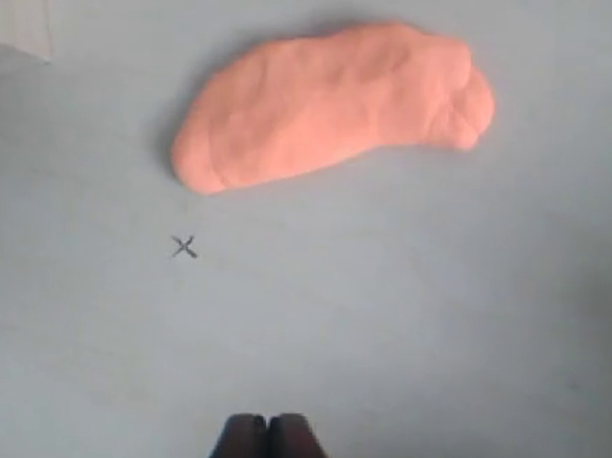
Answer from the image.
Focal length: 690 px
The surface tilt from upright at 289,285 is 90°.
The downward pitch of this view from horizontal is 76°.
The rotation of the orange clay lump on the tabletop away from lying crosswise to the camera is 7°.
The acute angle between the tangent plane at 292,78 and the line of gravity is 81°.
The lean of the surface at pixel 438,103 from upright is 79°.
